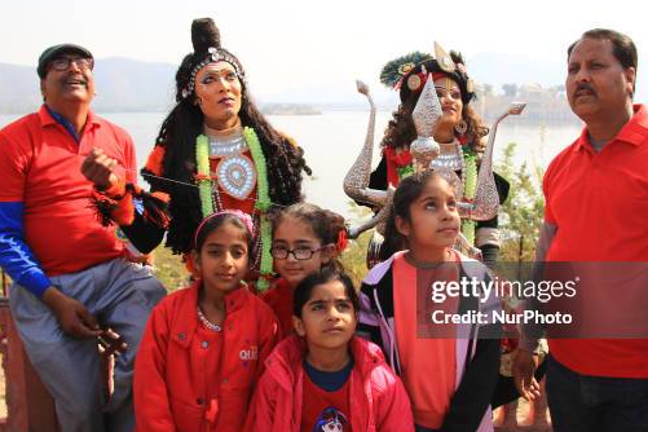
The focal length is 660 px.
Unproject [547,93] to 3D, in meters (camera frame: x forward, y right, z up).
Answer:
(5.09, 1.74, 0.95)

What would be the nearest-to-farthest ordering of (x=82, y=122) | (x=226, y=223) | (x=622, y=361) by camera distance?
(x=622, y=361) < (x=226, y=223) < (x=82, y=122)

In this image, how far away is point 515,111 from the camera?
279 centimetres

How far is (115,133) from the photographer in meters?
3.08

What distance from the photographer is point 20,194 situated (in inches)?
108

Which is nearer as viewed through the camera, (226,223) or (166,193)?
(226,223)

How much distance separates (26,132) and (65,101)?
0.21 m

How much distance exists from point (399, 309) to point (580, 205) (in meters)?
0.72

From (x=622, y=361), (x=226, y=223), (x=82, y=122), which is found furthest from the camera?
(x=82, y=122)

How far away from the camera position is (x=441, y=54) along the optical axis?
3106 millimetres

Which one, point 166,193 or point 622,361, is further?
point 166,193

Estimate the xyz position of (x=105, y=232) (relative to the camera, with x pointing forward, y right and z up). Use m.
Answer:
(2.89, -0.94, -0.07)

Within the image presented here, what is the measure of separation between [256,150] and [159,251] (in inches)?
269

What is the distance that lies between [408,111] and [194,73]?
1.03m

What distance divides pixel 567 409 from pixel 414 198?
895 millimetres

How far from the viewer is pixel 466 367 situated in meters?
2.33

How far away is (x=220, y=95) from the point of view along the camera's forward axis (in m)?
2.99

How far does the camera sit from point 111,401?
2798 millimetres

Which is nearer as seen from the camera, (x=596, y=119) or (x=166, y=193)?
(x=596, y=119)

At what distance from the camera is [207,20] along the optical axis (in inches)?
120

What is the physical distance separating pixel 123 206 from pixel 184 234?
418 mm

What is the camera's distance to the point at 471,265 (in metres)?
2.43

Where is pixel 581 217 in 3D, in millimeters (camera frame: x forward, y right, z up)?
(2150, 845, -6)
